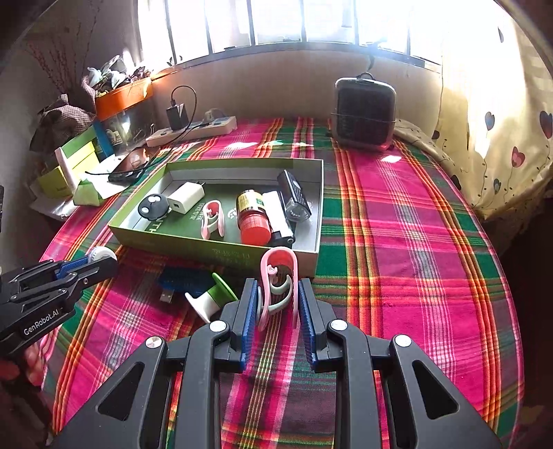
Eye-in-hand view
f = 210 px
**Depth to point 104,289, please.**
~18.0 cm.

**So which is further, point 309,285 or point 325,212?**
Point 325,212.

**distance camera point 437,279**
~15.8 cm.

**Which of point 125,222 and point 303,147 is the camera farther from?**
Point 303,147.

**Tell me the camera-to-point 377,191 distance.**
~25.8 cm.

